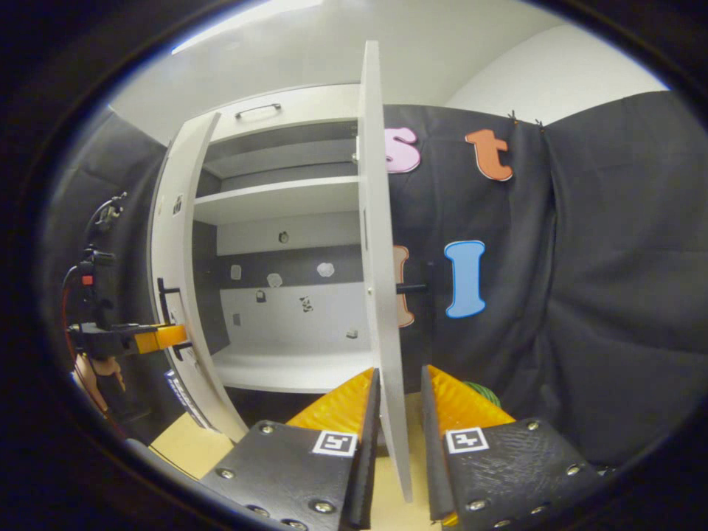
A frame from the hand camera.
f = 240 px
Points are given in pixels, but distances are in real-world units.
distance from point (x=492, y=284) to point (x=529, y=328) is roughly 29.7 cm
The camera sees point (x=529, y=328) at a depth of 72.3 cm.
For point (x=509, y=284) versus point (x=356, y=123), the deeper object is point (x=509, y=284).
Point (x=471, y=110) sits 70.4 cm from the camera.
In the real scene, point (x=471, y=110) and point (x=557, y=250) are separated by 76.5 cm, point to point.
Point (x=509, y=284) lies at a distance from point (x=356, y=123) of about 77.6 cm.
The depth of point (x=362, y=314) is 70.8 cm.
Point (x=492, y=284) sits 73.3 cm from the camera.
